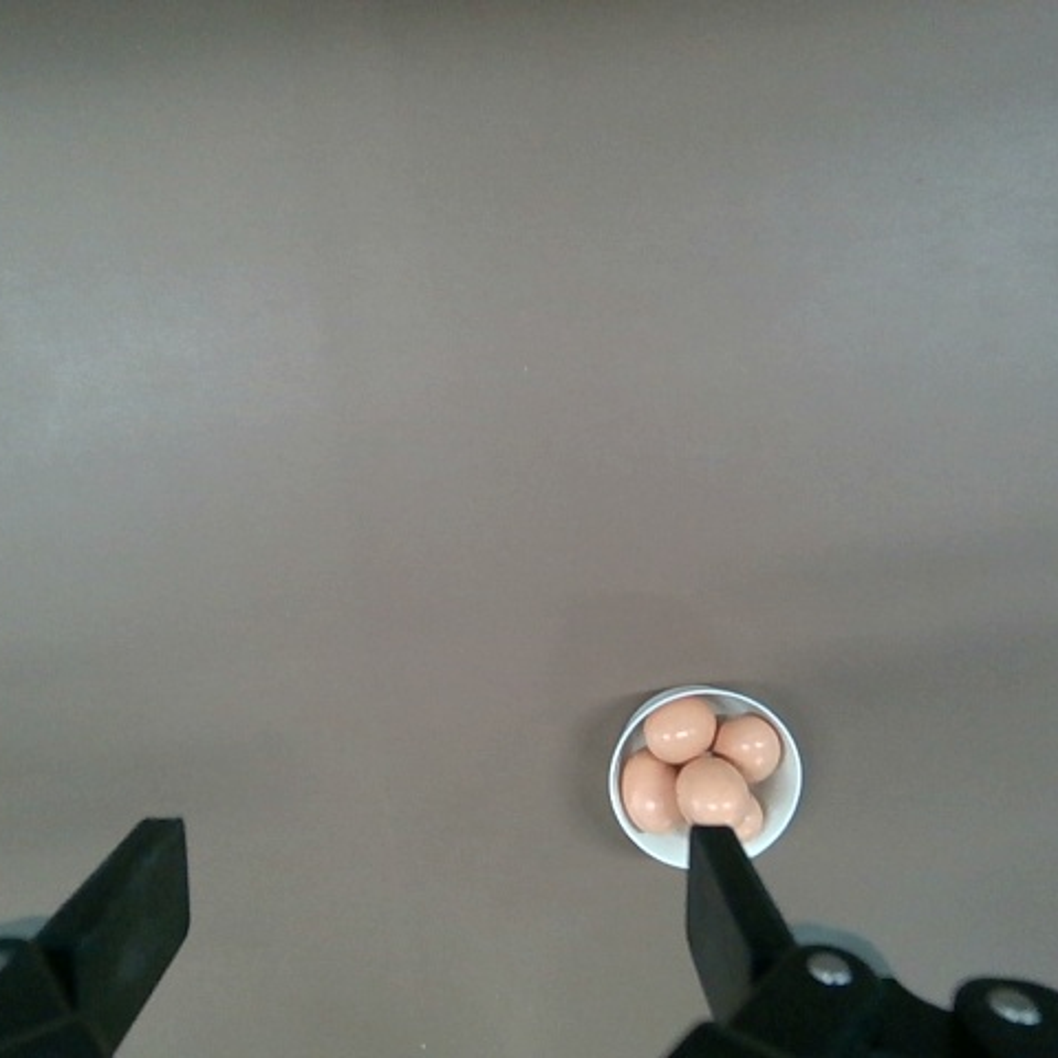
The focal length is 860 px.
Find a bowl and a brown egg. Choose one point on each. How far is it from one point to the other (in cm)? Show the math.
Bowl: pixel (776, 794), depth ≈ 53.8 cm
Brown egg: pixel (679, 732), depth ≈ 52.1 cm
Difference in the image plane ≈ 7.8 cm
Depth difference = 53.8 − 52.1 = 1.7 cm
Distance = √(difference in the image plane² + depth difference²) = √(7.8² + 1.7²) = 8.0 cm
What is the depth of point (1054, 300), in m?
0.53
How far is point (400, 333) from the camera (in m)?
0.54
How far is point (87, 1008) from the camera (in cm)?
11.4
